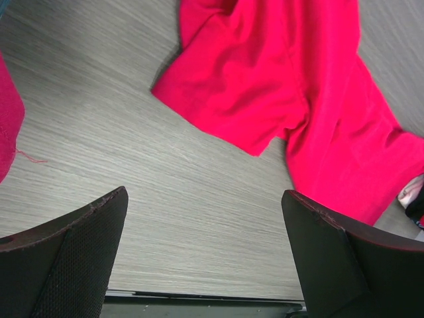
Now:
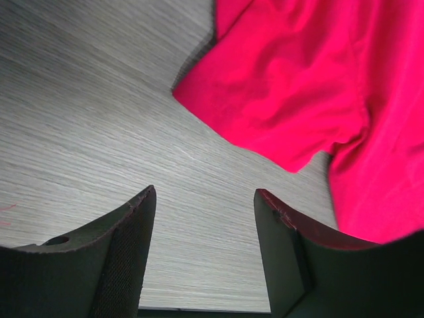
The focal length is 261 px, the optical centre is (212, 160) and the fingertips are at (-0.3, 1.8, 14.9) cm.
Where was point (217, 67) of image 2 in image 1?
[184, 70]
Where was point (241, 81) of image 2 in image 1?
[204, 80]
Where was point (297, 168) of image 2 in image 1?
[258, 152]
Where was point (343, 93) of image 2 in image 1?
[285, 87]
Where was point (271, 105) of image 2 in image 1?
[229, 98]
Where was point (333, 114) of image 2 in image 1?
[280, 104]
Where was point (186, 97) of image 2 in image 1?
[162, 94]
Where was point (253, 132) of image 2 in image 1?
[217, 121]
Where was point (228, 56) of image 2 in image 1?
[192, 61]
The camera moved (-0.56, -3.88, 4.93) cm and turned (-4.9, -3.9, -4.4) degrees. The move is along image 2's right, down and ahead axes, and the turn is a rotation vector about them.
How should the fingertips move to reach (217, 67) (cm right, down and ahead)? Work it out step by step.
Same point in image 1: (184, 70)
Lens distortion: small
Corrected for the turn = (184, 70) rotated by (4.9, 3.9, 4.4) degrees = (209, 43)
Disparity in y = 43 - 67 = -24 px
Pixels from centre = 43 - 160 = -117 px
Depth = (focal length · move down - pixels from centre · move ahead) / disparity = (261 · (-3.88) - (-117) · 4.93) / (-24) = (-1012.68 - (-576.81)) / (-24) = -435.87 / (-24) = 18.2 cm
Right of the camera = (x - centre x) · depth / focal length = (217 - 212) · 18.2 / 261 = 0.3 cm
Down from the camera = (y - centre y) · depth / focal length = (67 - 160) · 18.2 / 261 = -6.5 cm
Offset = (right, down, depth) - fingertips = (0.3, -6.5, 18.2) - (-0.3, 1.8, 14.9) = (0.6, -8.3, 3.3) cm
Between the fingers? no
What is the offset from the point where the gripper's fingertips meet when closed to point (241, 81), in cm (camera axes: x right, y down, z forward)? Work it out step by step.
Same point in image 1: (204, 80)
Lens distortion: small
Corrected for the turn = (204, 80) rotated by (4.9, 3.9, 4.4) degrees = (229, 55)
Disparity in y = 55 - 81 = -26 px
Pixels from centre = 55 - 160 = -105 px
Depth = (focal length · move down - pixels from centre · move ahead) / disparity = (261 · (-3.88) - (-105) · 4.93) / (-26) = (-1012.68 - (-517.65)) / (-26) = -495.03 / (-26) = 19.0 cm
Right of the camera = (x - centre x) · depth / focal length = (241 - 212) · 19.0 / 261 = 2.1 cm
Down from the camera = (y - centre y) · depth / focal length = (81 - 160) · 19.0 / 261 = -5.8 cm
Offset = (right, down, depth) - fingertips = (2.1, -5.8, 19.0) - (-0.3, 1.8, 14.9) = (2.4, -7.6, 4.1) cm
Between the fingers? no
